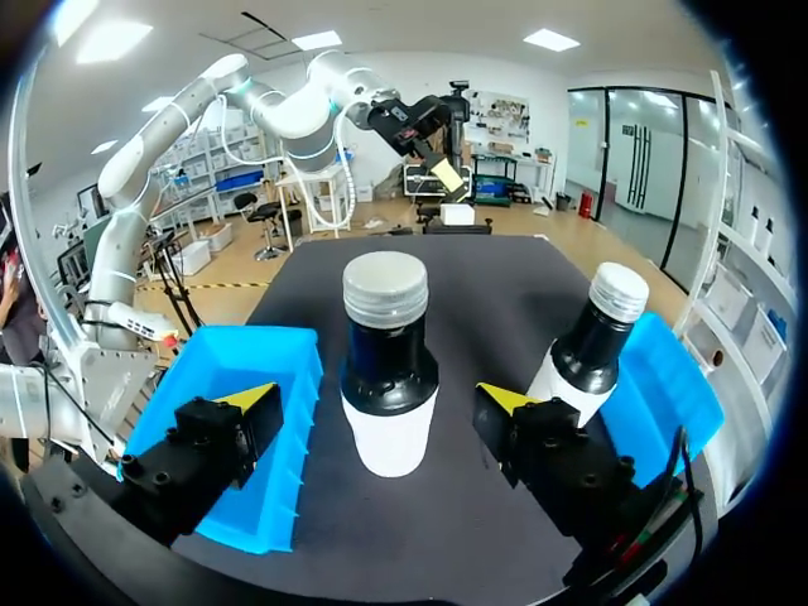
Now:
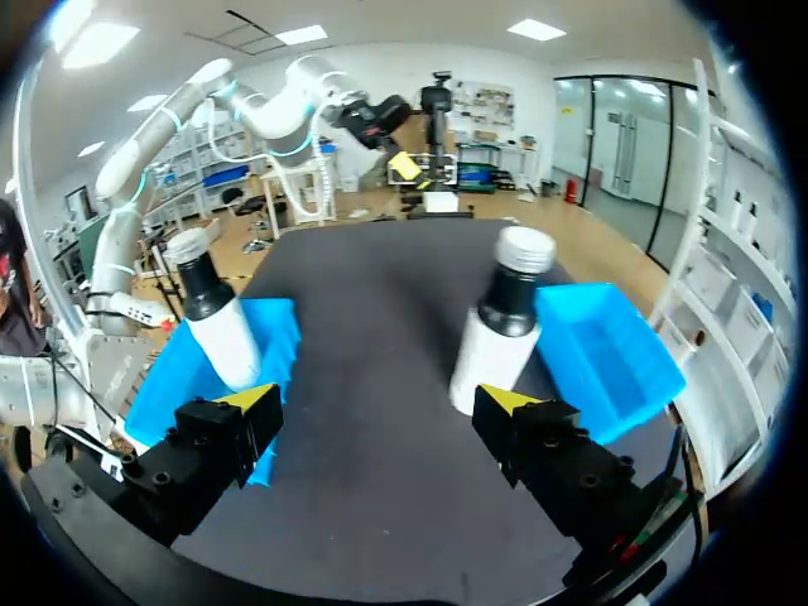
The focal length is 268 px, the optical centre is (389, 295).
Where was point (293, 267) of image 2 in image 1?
[311, 282]
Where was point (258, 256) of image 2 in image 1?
[271, 264]
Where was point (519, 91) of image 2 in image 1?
[534, 102]
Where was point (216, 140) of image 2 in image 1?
[229, 144]
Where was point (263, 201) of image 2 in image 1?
[277, 208]
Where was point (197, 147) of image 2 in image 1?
[211, 150]
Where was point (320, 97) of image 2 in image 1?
[346, 94]
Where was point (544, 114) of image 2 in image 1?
[559, 126]
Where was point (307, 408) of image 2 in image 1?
[333, 457]
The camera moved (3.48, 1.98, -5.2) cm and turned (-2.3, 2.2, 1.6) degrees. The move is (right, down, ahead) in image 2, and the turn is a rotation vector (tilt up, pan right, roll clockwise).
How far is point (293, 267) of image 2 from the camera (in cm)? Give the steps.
In image 1: (311, 282)
Lens distortion: small
With the camera's turn undone = (311, 282) rotated by (2.3, -2.2, -1.6) degrees = (299, 273)
Parallax in x = 299 - 293 = 6 px, too small to triangulate
Depth: about 53.6 cm
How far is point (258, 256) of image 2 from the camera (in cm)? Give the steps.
In image 1: (271, 264)
Lens distortion: too large to triangulate
Depth: about 223.1 cm
